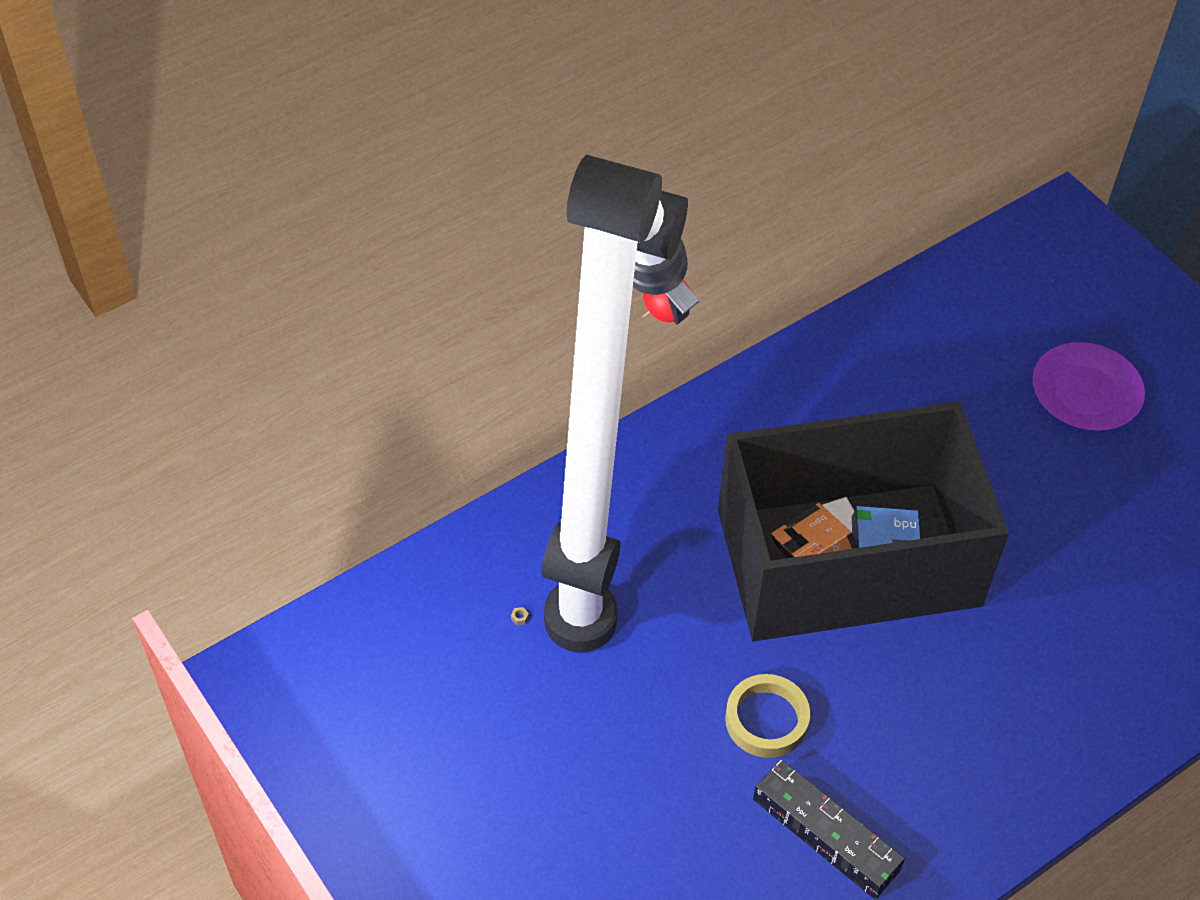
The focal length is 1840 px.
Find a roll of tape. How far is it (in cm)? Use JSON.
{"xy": [781, 690], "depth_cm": 223.7}
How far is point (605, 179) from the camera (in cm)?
177.0
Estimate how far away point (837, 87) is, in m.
3.848
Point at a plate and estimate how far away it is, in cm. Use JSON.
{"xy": [1088, 386], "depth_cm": 253.0}
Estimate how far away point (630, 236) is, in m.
1.786
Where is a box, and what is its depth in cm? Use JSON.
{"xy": [828, 829], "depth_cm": 210.5}
